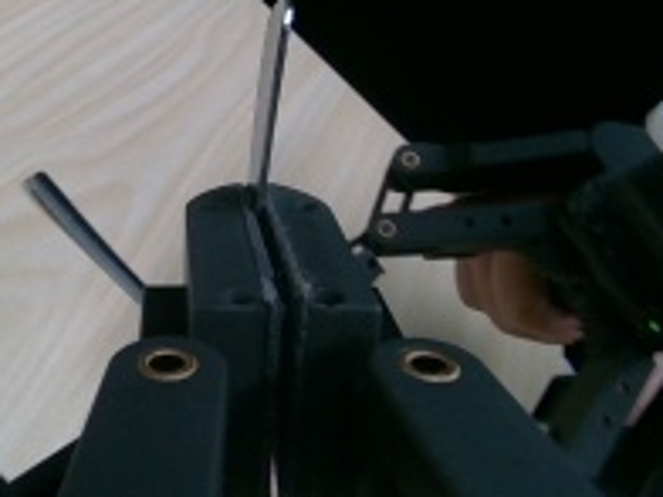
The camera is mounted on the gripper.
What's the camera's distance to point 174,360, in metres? 0.07 metres.
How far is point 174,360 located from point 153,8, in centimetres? 32 centimetres.
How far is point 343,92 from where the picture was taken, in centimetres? 44 centimetres.
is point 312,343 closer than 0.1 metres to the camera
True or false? True.
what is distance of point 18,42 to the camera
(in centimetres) 27 centimetres.
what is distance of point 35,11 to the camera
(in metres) 0.29 metres.
